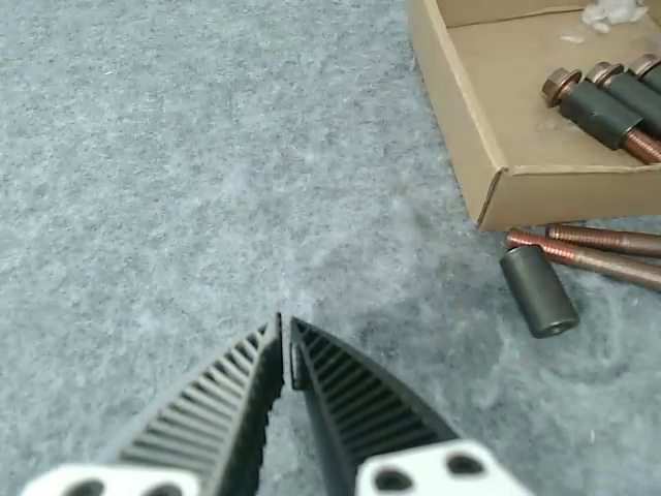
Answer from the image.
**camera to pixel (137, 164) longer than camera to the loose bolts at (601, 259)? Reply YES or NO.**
YES.

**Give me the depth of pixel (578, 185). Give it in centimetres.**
Roughly 17.4 cm.

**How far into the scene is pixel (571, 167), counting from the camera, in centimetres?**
Roughly 16.7 cm.

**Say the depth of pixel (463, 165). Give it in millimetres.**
Roughly 200 mm.

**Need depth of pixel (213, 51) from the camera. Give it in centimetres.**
Roughly 26.1 cm.

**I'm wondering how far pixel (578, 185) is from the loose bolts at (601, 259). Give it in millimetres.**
Roughly 30 mm.

